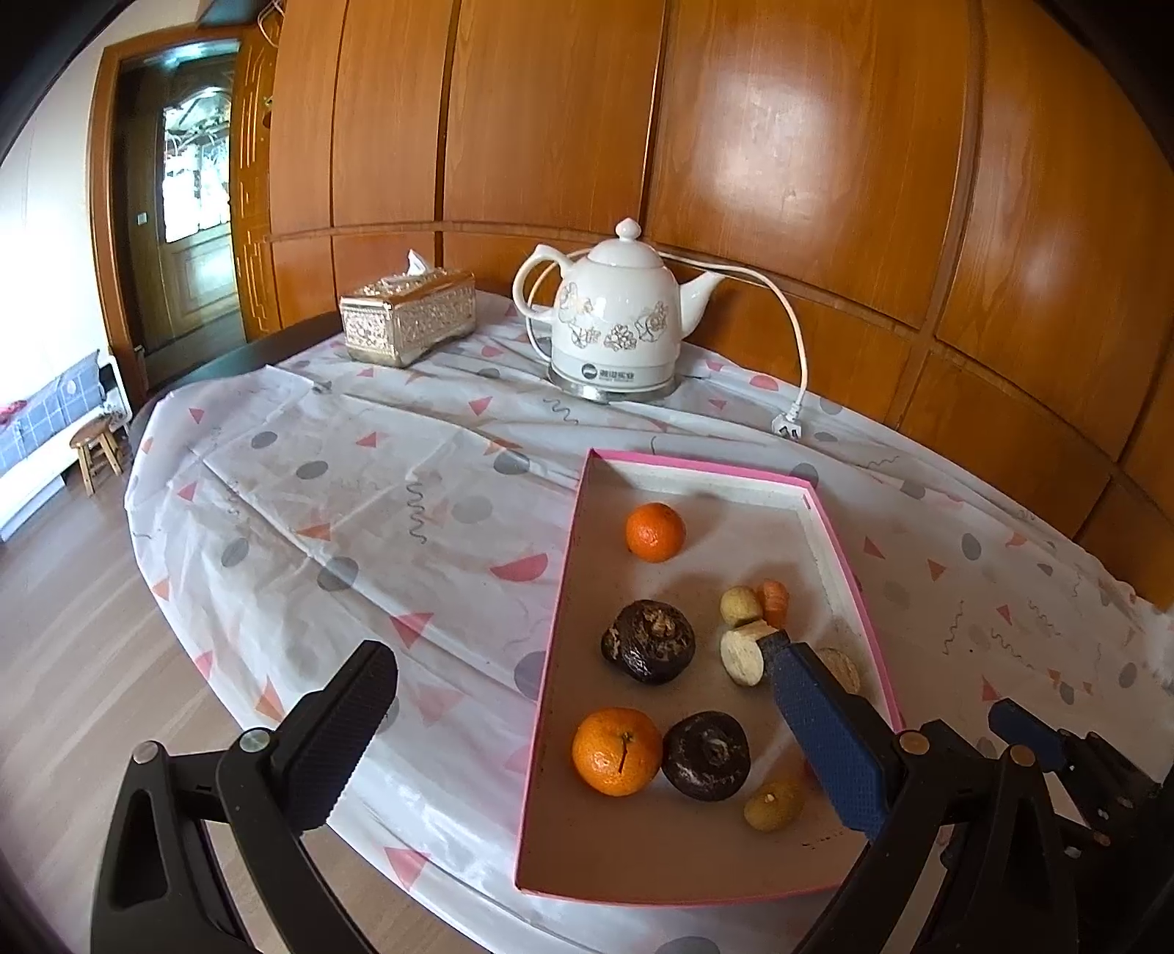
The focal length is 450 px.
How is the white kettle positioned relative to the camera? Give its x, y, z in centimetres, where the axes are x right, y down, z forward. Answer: 3.9, -19.6, 42.4
